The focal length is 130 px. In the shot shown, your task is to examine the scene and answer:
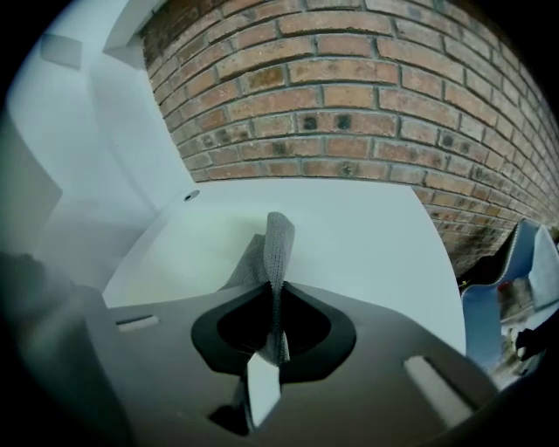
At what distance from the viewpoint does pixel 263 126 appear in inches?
11.74

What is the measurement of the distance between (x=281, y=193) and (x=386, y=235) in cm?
25.8

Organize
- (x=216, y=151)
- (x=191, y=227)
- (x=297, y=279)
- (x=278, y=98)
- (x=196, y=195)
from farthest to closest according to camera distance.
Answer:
1. (x=196, y=195)
2. (x=216, y=151)
3. (x=191, y=227)
4. (x=278, y=98)
5. (x=297, y=279)

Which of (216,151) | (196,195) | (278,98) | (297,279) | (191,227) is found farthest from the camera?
(196,195)

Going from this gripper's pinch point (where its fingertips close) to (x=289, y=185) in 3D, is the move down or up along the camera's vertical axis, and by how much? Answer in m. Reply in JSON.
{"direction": "up", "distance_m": 0.152}

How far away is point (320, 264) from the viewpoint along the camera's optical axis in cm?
19.1

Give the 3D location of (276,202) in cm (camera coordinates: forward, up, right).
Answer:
(31.9, 4.2, -0.8)

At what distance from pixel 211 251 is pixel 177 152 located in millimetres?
478

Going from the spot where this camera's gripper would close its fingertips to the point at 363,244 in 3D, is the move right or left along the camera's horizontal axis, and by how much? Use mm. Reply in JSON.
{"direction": "right", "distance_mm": 151}

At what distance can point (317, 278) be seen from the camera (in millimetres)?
178

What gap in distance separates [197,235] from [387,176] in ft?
1.688

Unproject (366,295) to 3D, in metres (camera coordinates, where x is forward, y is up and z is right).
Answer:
(0.145, -0.103, 0.118)

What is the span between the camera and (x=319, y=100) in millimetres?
223

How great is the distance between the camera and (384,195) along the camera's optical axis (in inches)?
10.80

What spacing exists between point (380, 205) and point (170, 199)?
70.6cm

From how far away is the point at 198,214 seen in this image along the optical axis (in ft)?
1.136

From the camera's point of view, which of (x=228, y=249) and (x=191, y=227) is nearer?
(x=228, y=249)

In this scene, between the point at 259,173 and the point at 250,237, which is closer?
the point at 250,237

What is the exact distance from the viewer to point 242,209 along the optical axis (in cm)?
32.5

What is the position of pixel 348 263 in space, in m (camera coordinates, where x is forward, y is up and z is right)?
(0.184, -0.067, 0.107)

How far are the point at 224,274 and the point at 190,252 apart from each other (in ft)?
0.365

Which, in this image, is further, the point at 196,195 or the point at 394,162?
the point at 196,195

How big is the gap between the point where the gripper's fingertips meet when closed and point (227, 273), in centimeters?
13.4

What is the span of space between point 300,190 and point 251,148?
7.54 inches

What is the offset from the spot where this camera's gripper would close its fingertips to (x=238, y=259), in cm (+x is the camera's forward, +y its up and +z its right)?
(11.6, -1.8, -6.8)

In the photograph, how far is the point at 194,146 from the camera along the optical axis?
0.390m

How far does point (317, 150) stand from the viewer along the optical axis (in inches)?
12.19
